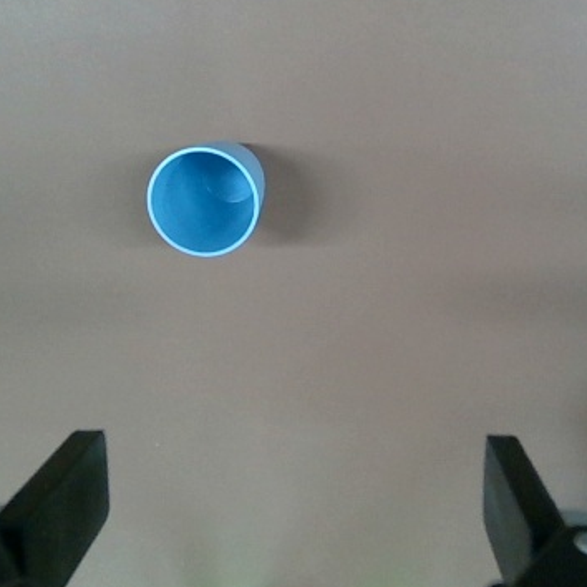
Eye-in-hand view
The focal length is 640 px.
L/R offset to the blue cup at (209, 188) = left 0.100 metres
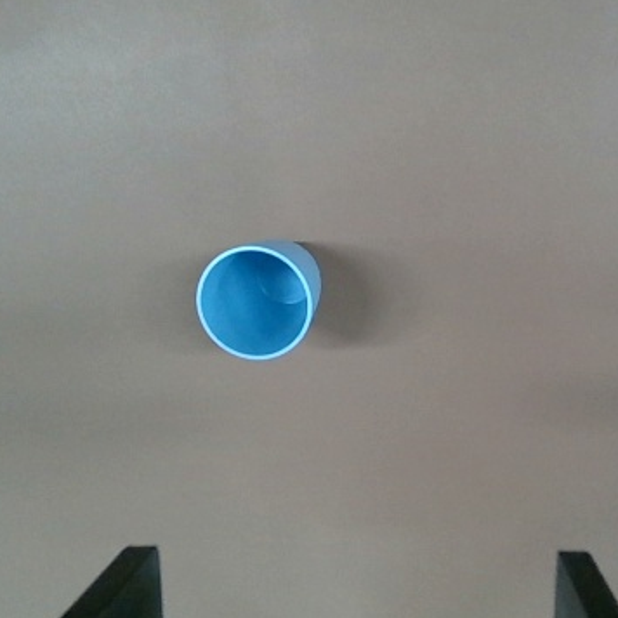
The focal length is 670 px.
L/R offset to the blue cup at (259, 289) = left 0.107 metres
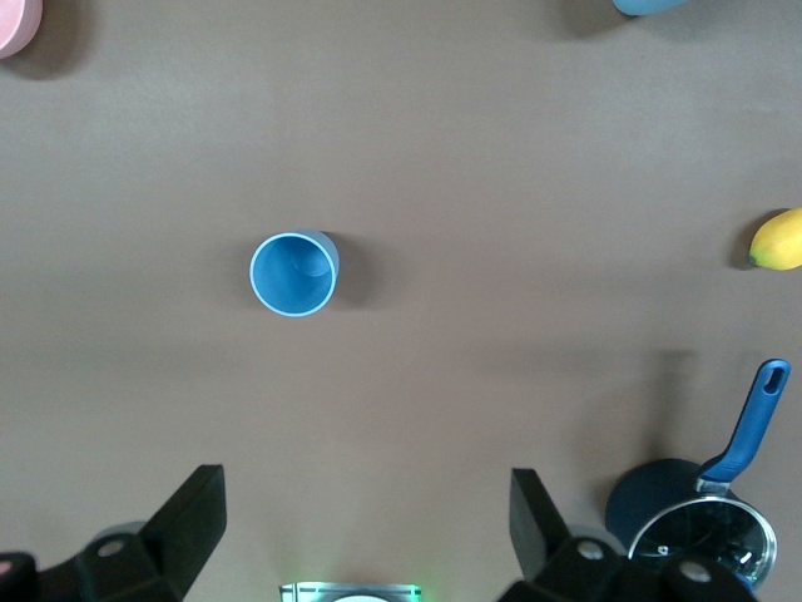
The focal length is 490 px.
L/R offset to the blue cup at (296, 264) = left 0.106 metres
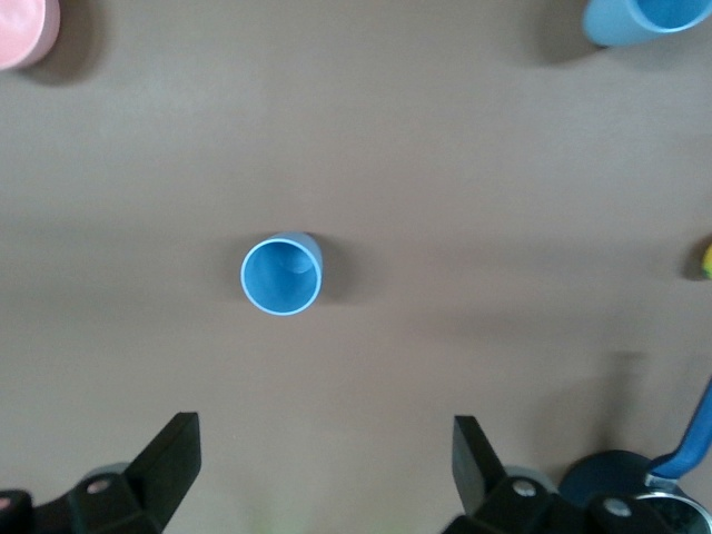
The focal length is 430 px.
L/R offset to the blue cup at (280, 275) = left 0.078 metres
